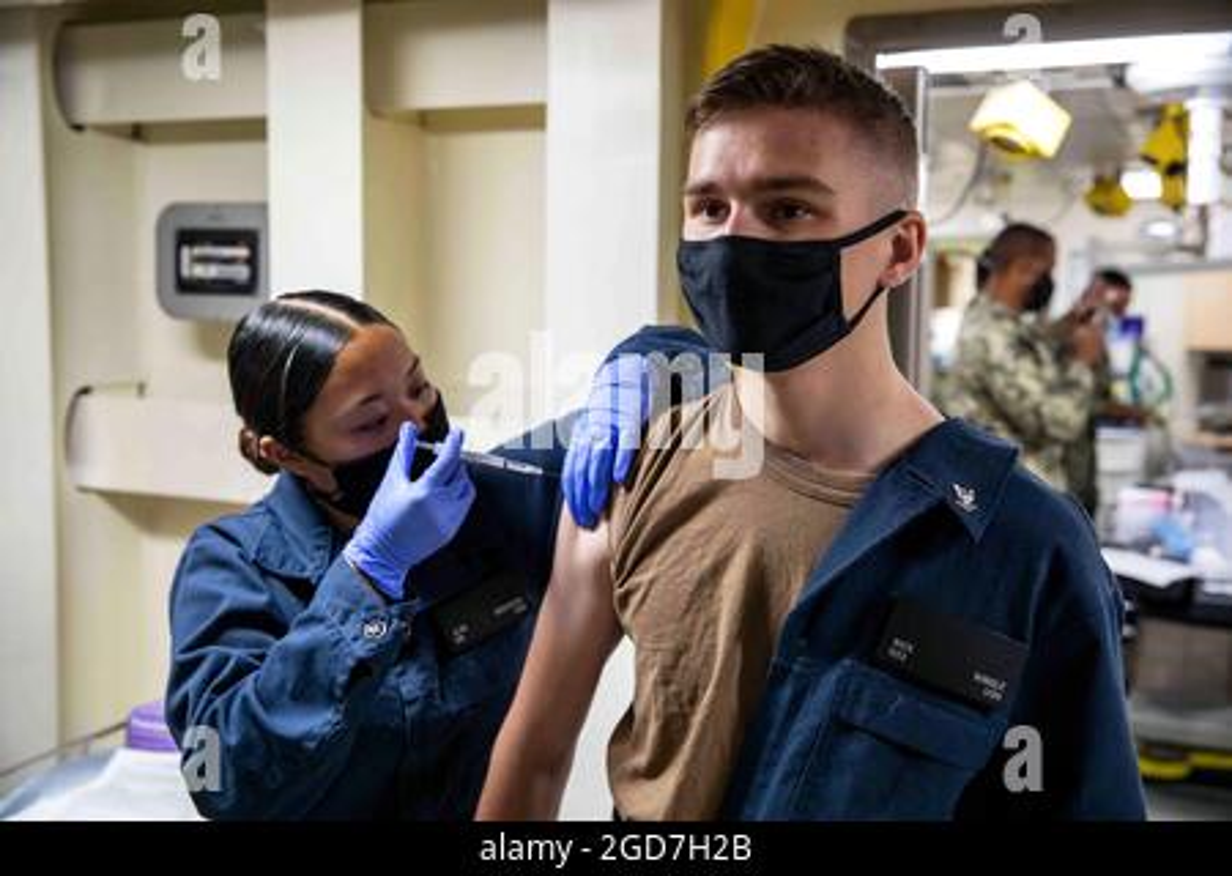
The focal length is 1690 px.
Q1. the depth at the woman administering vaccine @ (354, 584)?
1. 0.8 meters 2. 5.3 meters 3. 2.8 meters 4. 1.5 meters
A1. 4

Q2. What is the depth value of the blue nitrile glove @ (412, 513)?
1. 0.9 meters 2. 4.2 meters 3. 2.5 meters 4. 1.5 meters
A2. 4

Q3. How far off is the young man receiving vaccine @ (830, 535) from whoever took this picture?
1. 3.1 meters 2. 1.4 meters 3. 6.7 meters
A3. 2

